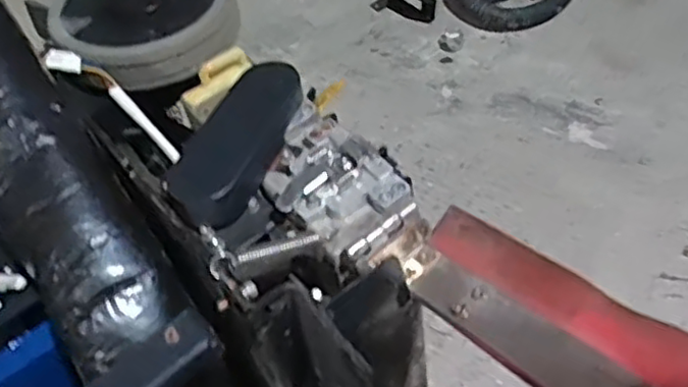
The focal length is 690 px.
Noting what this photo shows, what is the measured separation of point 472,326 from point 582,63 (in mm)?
794

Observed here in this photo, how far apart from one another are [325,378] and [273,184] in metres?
0.13

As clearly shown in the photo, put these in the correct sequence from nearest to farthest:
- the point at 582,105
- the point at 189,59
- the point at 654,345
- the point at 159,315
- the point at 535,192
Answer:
the point at 654,345
the point at 159,315
the point at 189,59
the point at 535,192
the point at 582,105

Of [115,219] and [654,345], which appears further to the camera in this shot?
[115,219]

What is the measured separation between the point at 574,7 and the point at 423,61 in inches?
11.55

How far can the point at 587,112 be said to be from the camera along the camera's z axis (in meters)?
0.99

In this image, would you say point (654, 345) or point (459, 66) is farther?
point (459, 66)

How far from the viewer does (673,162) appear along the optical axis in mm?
914

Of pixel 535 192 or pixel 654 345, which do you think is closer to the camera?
pixel 654 345

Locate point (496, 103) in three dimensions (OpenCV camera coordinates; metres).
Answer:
(0.231, -0.136, 1.024)

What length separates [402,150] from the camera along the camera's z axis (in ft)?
3.18

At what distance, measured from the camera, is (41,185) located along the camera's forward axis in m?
0.42

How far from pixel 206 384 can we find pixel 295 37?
80.9cm

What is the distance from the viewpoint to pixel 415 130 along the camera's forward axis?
3.255 ft

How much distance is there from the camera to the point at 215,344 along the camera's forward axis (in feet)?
1.12

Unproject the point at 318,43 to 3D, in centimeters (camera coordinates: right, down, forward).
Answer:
(-4.0, -24.3, 112.2)

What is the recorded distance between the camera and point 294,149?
1.528ft

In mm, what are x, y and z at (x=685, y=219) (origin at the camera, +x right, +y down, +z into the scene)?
(443, 34, 862)

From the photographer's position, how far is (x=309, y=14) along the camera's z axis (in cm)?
118.3

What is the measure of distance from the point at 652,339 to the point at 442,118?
28.67 inches

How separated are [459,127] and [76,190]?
0.67 metres

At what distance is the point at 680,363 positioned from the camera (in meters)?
0.29

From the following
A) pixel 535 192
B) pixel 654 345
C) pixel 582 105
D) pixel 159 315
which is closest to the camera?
pixel 654 345
